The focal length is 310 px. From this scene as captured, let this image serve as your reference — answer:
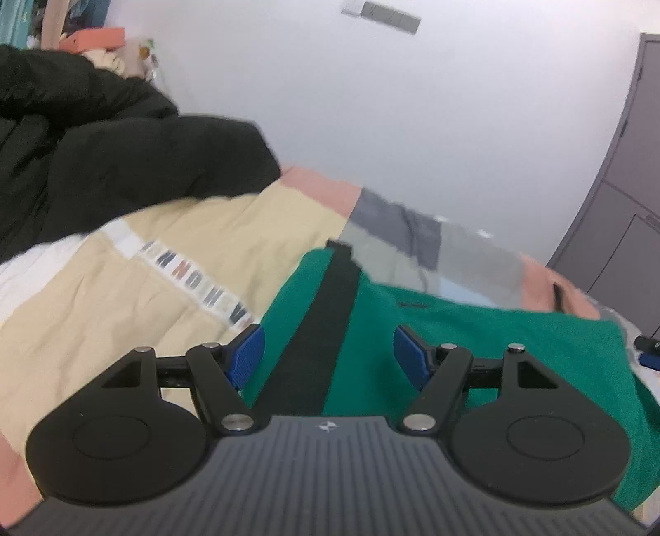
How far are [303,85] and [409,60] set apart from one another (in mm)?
548

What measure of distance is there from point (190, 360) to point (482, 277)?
1.504ft

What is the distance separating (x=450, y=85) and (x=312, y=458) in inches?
62.93

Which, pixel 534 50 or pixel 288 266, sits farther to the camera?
pixel 534 50

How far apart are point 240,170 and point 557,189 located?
171.1cm

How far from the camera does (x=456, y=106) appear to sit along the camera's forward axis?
130.1 cm

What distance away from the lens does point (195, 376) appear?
0.078 m

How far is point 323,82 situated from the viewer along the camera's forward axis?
1.372 meters

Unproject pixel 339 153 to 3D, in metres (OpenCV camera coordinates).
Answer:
(0.045, -0.534, 1.555)

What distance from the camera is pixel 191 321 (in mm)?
230

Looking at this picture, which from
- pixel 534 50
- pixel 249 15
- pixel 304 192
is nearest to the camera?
pixel 304 192

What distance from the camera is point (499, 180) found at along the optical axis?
56.39 inches

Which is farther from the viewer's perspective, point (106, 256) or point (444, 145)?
point (444, 145)

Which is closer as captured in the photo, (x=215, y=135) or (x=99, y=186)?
(x=99, y=186)

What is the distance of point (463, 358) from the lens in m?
0.090

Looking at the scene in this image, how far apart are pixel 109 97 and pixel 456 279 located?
2.209 ft

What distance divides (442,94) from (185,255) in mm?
1458

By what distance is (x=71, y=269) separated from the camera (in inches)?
8.17

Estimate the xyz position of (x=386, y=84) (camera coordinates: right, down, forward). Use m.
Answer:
(0.274, -0.838, 1.324)

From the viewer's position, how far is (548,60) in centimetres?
103.3

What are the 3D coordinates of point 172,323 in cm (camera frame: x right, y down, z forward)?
(-12.7, 5.4, 21.9)

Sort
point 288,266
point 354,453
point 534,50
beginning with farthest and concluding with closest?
point 534,50
point 288,266
point 354,453

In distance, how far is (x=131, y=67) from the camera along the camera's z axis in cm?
126.1
